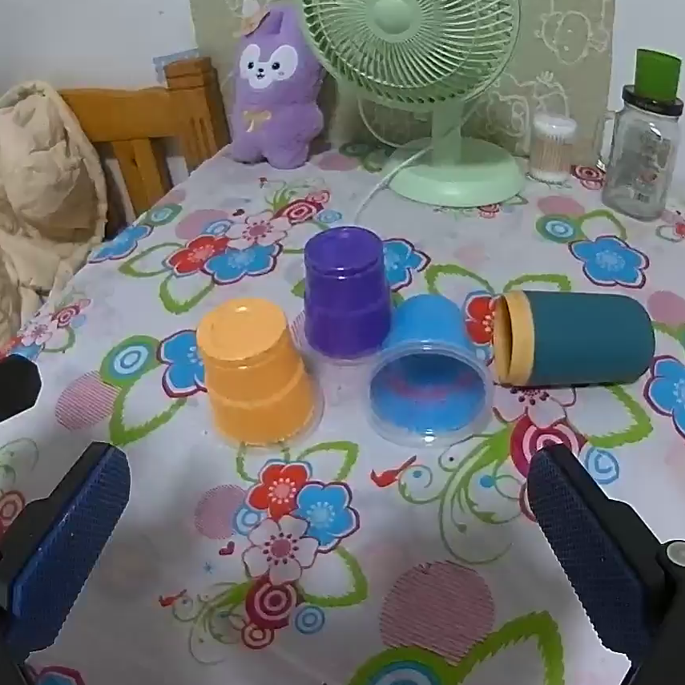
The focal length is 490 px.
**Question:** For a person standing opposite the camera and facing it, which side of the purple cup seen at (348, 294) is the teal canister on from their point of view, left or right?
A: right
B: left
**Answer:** B

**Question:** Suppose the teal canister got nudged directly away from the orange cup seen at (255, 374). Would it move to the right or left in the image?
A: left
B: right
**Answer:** B

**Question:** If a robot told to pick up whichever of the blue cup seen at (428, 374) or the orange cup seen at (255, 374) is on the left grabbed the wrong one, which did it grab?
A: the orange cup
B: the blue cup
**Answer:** B

